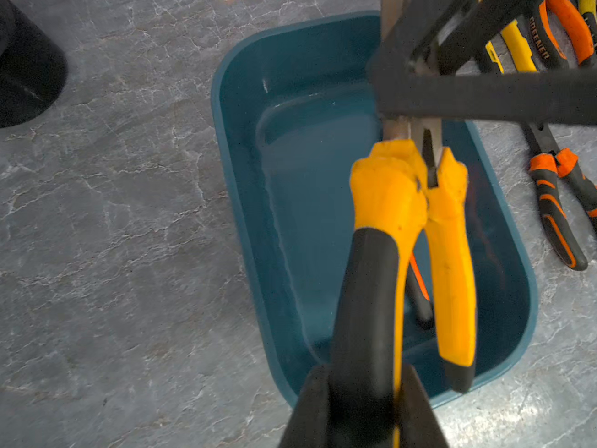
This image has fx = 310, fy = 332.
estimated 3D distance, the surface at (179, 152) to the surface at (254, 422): 20.2 centimetres
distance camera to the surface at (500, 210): 18.0 centimetres
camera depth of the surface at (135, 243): 26.3 centimetres
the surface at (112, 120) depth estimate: 28.7 centimetres
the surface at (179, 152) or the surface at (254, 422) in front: the surface at (254, 422)
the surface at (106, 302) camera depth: 25.6 centimetres
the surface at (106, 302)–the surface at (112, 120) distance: 13.9 centimetres
